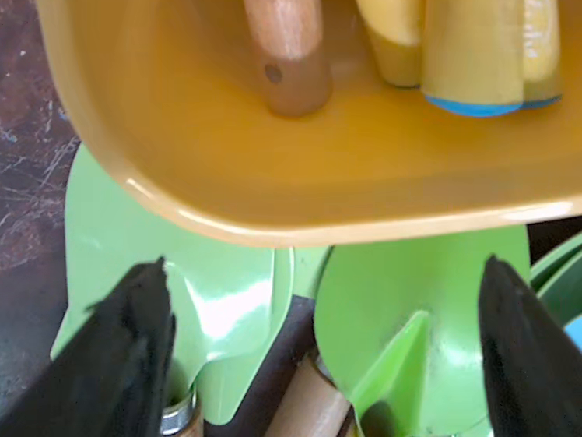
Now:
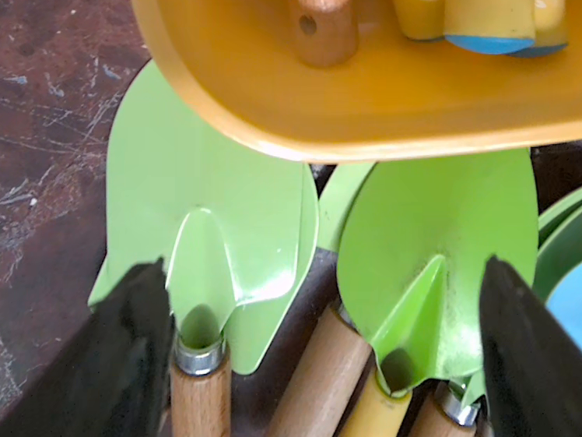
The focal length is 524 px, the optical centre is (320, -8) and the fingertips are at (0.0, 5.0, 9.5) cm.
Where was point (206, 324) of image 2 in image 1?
[176, 380]
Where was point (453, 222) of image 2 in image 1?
[438, 276]
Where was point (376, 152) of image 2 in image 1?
[342, 235]
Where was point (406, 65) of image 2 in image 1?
[386, 113]
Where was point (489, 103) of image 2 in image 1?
[474, 167]
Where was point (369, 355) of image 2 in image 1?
[348, 411]
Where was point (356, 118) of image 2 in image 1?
[327, 189]
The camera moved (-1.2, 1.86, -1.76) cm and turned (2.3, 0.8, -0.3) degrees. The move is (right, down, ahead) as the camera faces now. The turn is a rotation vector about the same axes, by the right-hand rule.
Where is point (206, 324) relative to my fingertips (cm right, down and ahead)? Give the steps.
Match in image 1: (176, 380)
Lens distortion: small
Corrected for the turn = (176, 380) rotated by (-2.3, -0.8, 0.3) degrees = (161, 414)
Disparity in y = 414 - 324 = 90 px
Pixels from centre = 414 - (-8) = 422 px
Depth = (focal length × move down - pixels from centre × move ahead) / disparity = (524 × 1.86 - 422 × (-1.76)) / 90 = (974.64 - (-742.72)) / 90 = 1717.36 / 90 = 19.1 cm
Right of the camera ≈ -4.2 cm
Down from the camera ≈ 11.3 cm
From the fingertips = (right, down, depth) - fingertips = (-4.2, 11.3, 19.1) - (0.0, 5.0, 9.5) = (-4.2, 6.3, 9.6) cm
Between the fingers? no
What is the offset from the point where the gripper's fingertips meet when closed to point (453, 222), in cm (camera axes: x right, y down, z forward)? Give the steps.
Match in image 1: (438, 276)
Lens distortion: small
Corrected for the turn = (438, 276) rotated by (-2.3, -0.8, 0.3) degrees = (431, 304)
Disparity in y = 304 - 222 = 82 px
Pixels from centre = 304 - (-8) = 312 px
Depth = (focal length × move down - pixels from centre × move ahead) / disparity = (524 × 1.86 - 312 × (-1.76)) / 82 = (974.64 - (-549.12)) / 82 = 1523.76 / 82 = 18.6 cm
Right of the camera ≈ 4.7 cm
Down from the camera ≈ 7.6 cm
From the fingertips = (right, down, depth) - fingertips = (4.7, 7.6, 18.6) - (0.0, 5.0, 9.5) = (4.7, 2.6, 9.1) cm
Between the fingers? no
